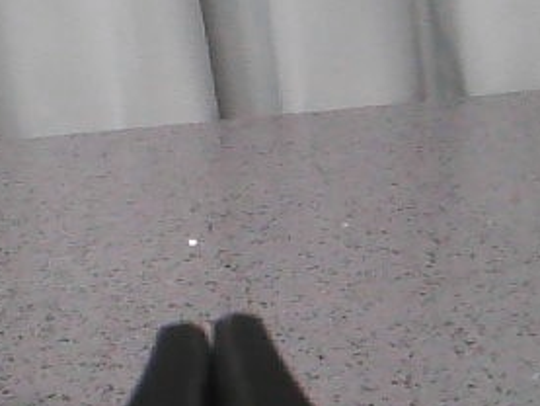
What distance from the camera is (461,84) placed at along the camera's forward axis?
0.657 m

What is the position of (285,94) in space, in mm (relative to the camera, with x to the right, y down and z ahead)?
(11, -74, 647)

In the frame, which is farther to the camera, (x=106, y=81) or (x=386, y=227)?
(x=106, y=81)

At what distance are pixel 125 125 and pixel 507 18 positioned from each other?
0.263 meters

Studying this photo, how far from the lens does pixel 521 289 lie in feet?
1.247

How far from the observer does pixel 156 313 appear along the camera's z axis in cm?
38.7

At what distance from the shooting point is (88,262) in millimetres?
440

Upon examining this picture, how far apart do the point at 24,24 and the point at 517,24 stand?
1.092 feet

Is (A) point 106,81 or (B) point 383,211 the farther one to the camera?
(A) point 106,81

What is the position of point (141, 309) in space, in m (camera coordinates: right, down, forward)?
(-0.053, 0.043, 0.391)

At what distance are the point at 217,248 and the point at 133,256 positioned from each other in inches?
1.55

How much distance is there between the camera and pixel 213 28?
0.641 meters

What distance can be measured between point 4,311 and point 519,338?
0.205 meters

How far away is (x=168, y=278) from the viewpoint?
0.417 metres

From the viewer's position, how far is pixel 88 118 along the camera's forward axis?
0.658 metres

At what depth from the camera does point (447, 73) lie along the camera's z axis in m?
0.658

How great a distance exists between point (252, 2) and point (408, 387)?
37.0 cm

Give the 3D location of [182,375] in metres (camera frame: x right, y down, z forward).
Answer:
(-0.009, 0.018, 0.099)

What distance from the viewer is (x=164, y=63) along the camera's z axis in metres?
0.627

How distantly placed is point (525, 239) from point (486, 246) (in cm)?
1.9
